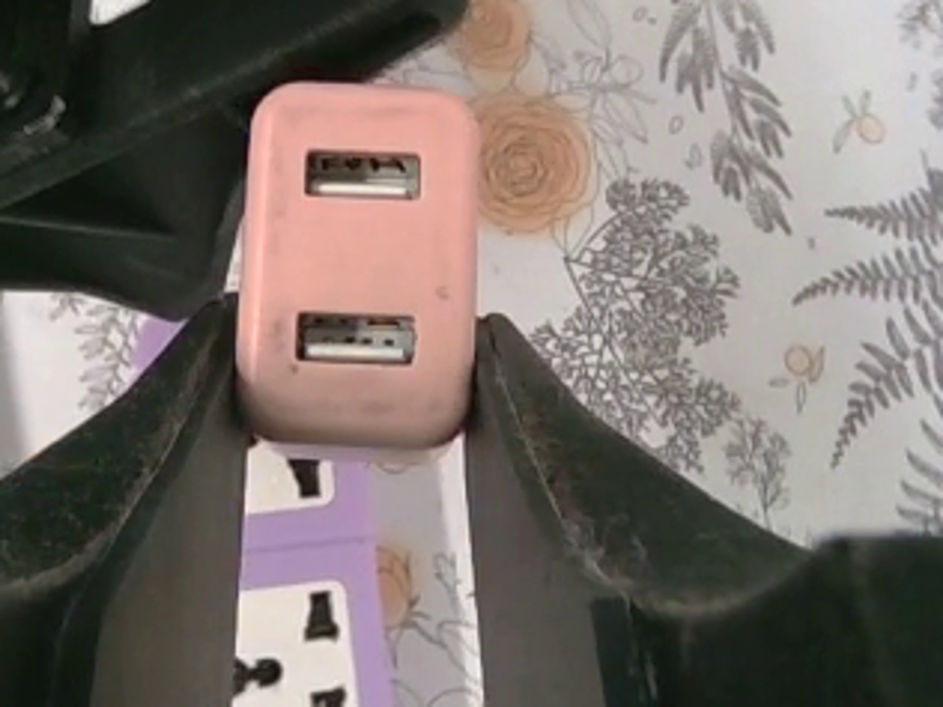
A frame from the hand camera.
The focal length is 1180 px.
Pushing the purple power strip at (305, 648) to the pink plug at (356, 258) moves it, in depth from the camera, closer
For the purple power strip at (305, 648) versus the pink plug at (356, 258) in the camera frame, the vertical direction is down.
